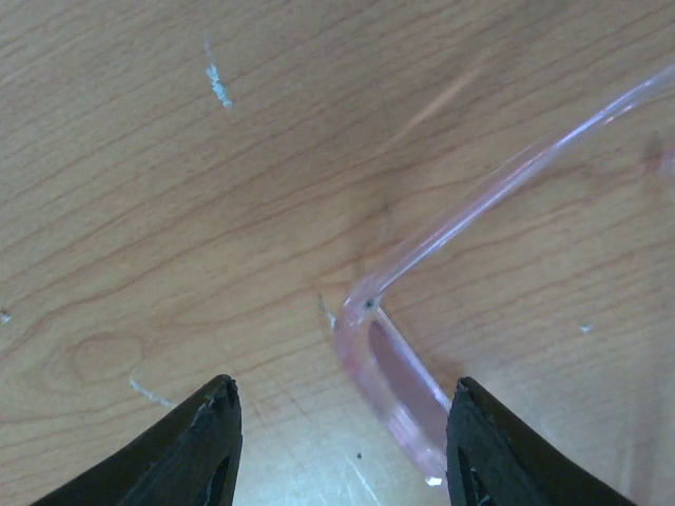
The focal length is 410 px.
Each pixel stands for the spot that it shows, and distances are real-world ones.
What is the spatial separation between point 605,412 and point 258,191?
0.13 m

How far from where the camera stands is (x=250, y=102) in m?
0.12

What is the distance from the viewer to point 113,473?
0.06m

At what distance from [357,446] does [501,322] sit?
0.06 meters

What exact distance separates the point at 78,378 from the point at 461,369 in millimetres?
132

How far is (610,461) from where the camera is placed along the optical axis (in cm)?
13.5

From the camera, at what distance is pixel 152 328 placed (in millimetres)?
138

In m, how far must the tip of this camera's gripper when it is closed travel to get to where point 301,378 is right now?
0.04

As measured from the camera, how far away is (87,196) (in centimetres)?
13.2

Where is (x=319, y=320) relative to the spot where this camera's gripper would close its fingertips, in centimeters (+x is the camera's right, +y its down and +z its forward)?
(-0.7, -1.0, 3.8)

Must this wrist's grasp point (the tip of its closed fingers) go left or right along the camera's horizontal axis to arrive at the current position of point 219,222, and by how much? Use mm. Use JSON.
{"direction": "left", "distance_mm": 38}

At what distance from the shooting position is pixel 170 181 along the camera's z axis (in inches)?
5.06

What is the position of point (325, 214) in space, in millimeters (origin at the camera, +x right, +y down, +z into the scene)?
(-4, -11, 127)

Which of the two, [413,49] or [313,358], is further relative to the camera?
[313,358]

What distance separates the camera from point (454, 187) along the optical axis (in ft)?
0.40

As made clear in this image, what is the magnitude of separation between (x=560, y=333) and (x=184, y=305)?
12.1 centimetres

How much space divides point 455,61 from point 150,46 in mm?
89

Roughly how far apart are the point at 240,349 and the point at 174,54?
0.308ft

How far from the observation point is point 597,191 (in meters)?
0.12

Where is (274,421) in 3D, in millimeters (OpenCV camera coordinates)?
(-21, 59, 142)

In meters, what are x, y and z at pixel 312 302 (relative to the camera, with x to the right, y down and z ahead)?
(-0.008, 0.016, 0.132)

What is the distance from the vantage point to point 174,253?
0.436 ft

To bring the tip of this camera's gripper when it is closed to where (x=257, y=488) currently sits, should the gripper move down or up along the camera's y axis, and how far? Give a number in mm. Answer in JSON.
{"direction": "down", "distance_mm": 53}
